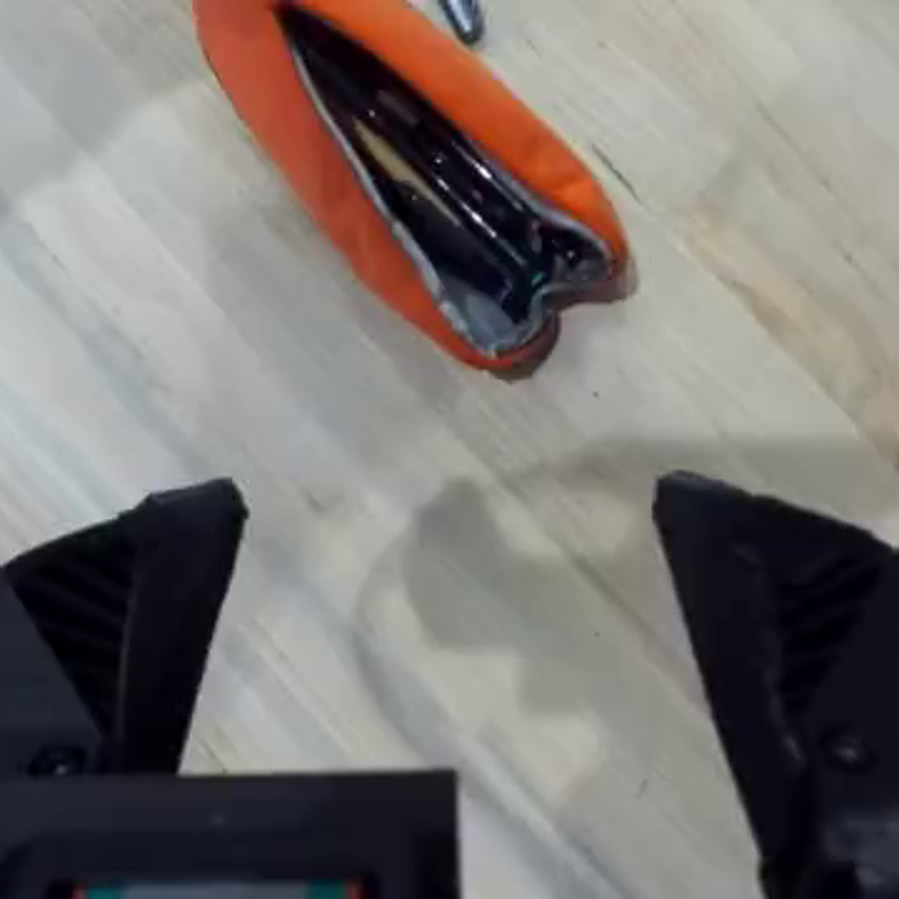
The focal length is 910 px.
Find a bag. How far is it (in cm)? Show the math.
Position in the image: (410, 161)
Opposite edges: (325, 232), (488, 70)
Size in the image = √((488 - 325)² + (232 - 70)²) = 230 px
Physical size ≈ 9.4 cm
Distance = focal length × physical size / size in the image = 910 × 9.4 / 230 = 37.2 cm
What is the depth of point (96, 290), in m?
0.46
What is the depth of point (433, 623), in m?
0.44
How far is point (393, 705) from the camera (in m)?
0.44
